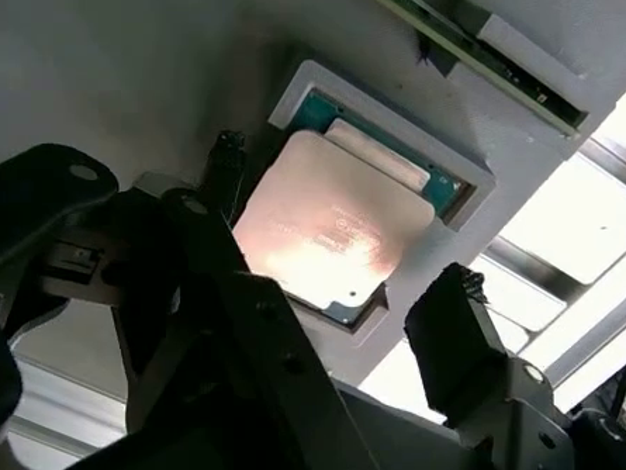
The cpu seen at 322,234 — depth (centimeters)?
The range from the camera to the cpu seen at 322,234 is 14.6 centimeters.

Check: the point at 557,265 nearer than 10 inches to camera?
yes

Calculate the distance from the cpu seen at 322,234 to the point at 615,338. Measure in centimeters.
The vector from the cpu seen at 322,234 to the point at 615,338 has a length of 11.7 centimeters.

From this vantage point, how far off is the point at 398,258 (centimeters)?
The distance between the lens and the point at 398,258 is 15.0 centimeters.

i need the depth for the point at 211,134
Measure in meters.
The point at 211,134 is at a depth of 0.148 meters.

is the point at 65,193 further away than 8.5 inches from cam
no

